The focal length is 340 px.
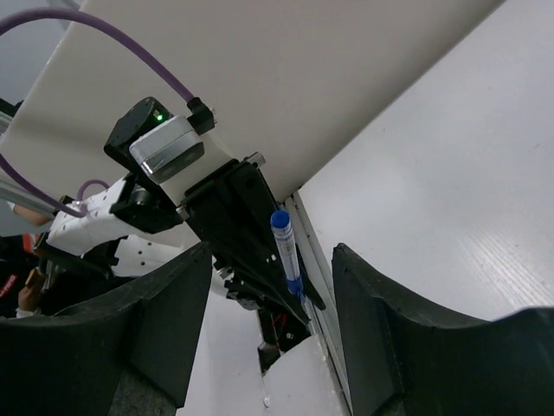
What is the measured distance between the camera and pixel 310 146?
816mm

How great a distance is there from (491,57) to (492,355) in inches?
28.68

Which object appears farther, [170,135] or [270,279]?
[270,279]

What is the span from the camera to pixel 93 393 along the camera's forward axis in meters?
0.064

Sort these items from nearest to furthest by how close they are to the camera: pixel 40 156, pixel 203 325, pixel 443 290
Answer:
1. pixel 443 290
2. pixel 40 156
3. pixel 203 325

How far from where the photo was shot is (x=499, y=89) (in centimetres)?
56.8

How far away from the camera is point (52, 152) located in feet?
2.198

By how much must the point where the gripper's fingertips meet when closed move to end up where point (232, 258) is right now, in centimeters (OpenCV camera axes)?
(-3.6, 2.4, 12.5)

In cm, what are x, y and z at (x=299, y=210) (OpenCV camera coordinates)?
(3.6, 1.1, 79.7)

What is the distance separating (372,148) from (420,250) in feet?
0.875

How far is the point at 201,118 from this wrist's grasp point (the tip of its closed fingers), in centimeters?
11.9

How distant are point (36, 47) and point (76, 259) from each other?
1.052 metres

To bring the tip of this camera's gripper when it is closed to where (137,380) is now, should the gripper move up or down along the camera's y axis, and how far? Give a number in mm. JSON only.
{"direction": "down", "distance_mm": 21}

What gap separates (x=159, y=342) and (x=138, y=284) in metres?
0.017

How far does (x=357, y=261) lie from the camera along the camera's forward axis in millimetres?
117

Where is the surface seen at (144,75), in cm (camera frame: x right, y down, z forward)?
(-26.0, -24.0, 62.5)

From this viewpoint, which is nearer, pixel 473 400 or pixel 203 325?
pixel 473 400

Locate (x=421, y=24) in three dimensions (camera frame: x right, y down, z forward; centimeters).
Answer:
(28.4, -37.4, 69.6)

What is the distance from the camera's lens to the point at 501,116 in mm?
541

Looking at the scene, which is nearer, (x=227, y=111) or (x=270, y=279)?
(x=270, y=279)

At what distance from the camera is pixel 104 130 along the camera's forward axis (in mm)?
665

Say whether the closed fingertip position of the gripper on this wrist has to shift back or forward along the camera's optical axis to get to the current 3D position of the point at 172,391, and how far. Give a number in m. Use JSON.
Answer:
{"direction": "back", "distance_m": 0.050}

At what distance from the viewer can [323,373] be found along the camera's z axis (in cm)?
54.5

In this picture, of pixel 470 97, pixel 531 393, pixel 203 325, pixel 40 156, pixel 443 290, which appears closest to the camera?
pixel 531 393

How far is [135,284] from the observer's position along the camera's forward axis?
9.5cm

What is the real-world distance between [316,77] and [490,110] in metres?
0.336

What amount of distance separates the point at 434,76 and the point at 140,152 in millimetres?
661
